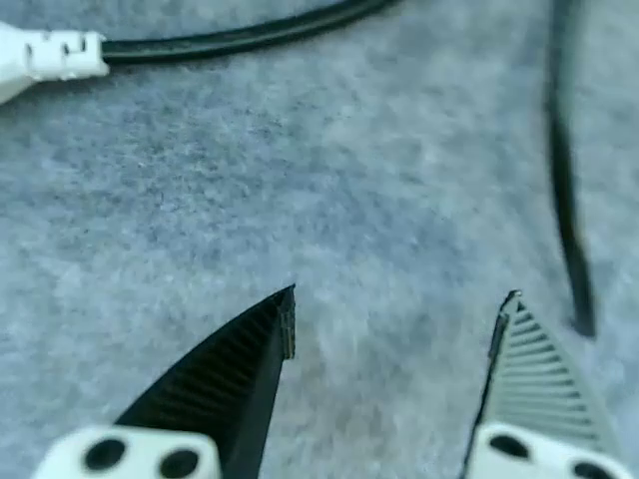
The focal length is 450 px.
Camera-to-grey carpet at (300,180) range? ~117 millimetres
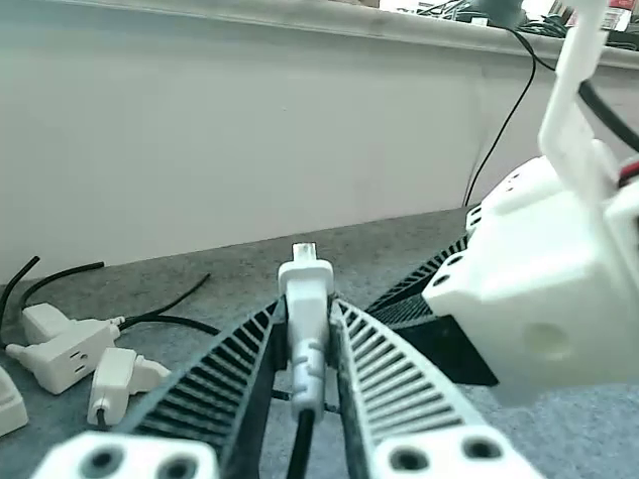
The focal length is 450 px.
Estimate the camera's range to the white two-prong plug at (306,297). ~126 millimetres
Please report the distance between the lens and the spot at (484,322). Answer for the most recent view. ~118 millimetres
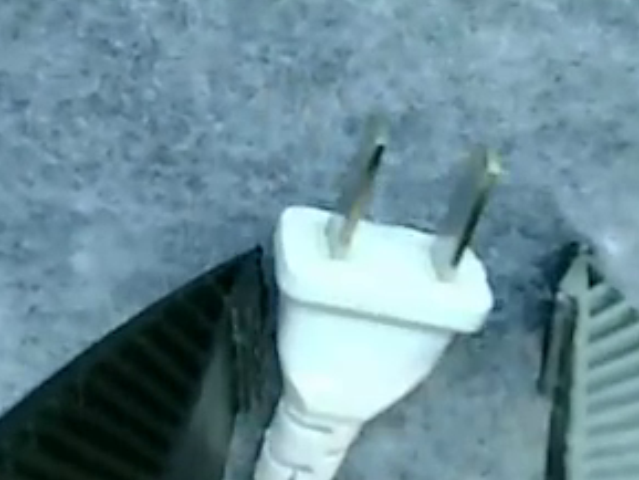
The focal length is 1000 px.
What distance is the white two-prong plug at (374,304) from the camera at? ~110 millimetres
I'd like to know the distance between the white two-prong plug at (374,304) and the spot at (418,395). ~23 millimetres
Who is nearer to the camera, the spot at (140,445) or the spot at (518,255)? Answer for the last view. the spot at (140,445)
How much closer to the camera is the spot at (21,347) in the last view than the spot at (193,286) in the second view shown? 324 millimetres
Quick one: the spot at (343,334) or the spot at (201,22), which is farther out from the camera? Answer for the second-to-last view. the spot at (201,22)
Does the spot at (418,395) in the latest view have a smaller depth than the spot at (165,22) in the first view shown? no
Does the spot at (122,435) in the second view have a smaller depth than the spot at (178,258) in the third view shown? yes
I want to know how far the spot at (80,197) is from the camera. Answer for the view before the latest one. ~432 millimetres
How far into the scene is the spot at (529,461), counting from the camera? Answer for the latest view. ~133 millimetres
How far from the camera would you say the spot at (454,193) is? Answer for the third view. ~116 millimetres
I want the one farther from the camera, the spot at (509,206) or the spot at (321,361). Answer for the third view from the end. the spot at (321,361)
